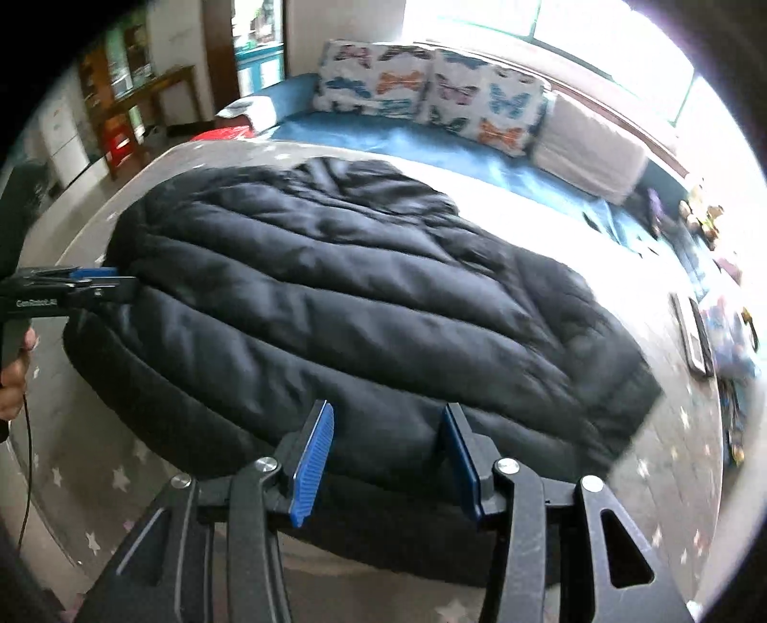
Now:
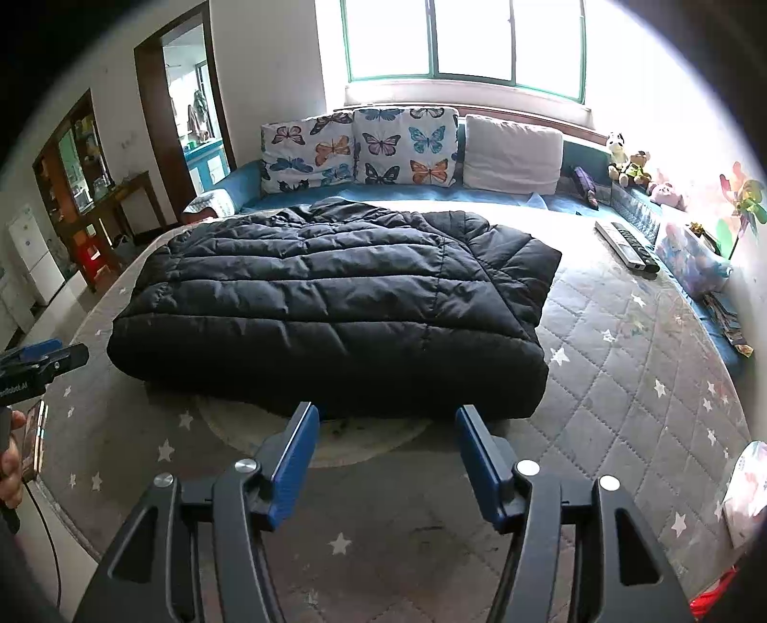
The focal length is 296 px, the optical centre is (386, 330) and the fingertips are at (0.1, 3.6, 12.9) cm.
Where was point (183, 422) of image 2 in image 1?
[138, 452]
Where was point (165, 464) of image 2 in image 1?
[120, 491]
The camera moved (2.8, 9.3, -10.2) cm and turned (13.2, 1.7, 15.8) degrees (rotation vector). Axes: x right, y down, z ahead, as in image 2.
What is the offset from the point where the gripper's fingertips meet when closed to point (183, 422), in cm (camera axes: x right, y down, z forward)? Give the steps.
In image 1: (138, 452)
Lens distortion: too large to triangulate
Depth: about 22.9 cm
Right of the camera: about -19.9 cm
Down from the camera: about 9.0 cm
From the fingertips = (right, down, depth) - fingertips = (-19.9, 9.0, 22.9) - (0.1, 3.6, 12.9) = (-20.0, 5.4, 10.0) cm
Would closing now pinch that exact spot? no
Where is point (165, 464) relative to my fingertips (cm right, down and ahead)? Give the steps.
In image 1: (120, 491)
Lens distortion: too large to triangulate
Depth: about 19.8 cm
Right of the camera: about -20.8 cm
Down from the camera: about 12.6 cm
From the fingertips = (right, down, depth) - fingertips = (-20.8, 12.6, 19.8) - (0.1, 3.6, 12.9) = (-20.9, 9.0, 6.9) cm
Would closing now pinch that exact spot? no
